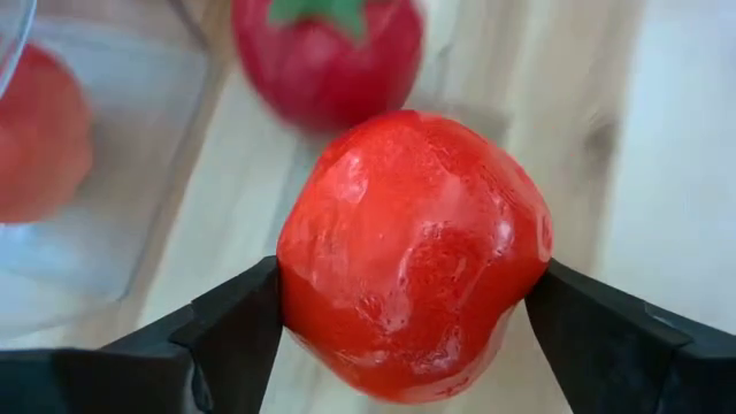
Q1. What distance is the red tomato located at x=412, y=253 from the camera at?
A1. 0.079 metres.

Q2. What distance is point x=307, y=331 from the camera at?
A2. 0.090 metres.

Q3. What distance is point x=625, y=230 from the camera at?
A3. 0.148 metres.

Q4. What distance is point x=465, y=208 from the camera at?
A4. 0.080 metres.

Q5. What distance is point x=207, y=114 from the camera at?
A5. 0.178 metres.

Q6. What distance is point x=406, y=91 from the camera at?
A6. 0.129 metres.

